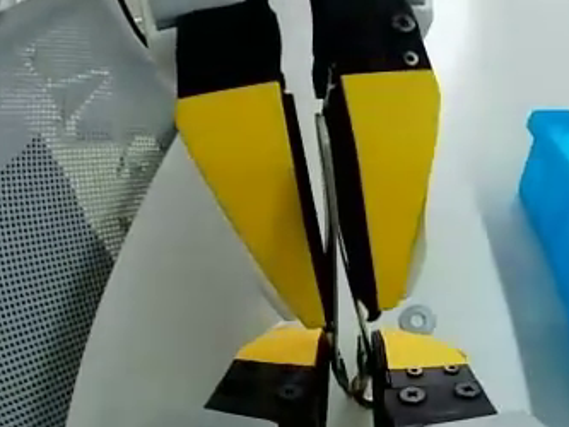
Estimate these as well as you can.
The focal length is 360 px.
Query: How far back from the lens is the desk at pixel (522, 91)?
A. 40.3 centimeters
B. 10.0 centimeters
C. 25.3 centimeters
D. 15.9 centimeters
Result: C.
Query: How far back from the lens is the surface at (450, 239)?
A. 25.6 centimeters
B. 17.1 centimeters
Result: B.
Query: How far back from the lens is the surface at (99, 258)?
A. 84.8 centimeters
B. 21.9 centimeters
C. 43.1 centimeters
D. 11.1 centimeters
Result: B.
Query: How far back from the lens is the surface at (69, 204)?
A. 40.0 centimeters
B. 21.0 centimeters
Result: B.
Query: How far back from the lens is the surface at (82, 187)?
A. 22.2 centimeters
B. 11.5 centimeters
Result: A.
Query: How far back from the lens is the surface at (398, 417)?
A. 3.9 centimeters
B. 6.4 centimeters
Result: B.
